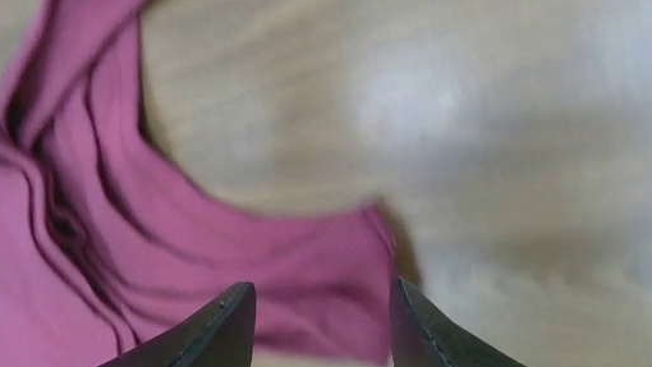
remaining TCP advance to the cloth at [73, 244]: 10.4 cm
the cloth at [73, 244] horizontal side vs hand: left
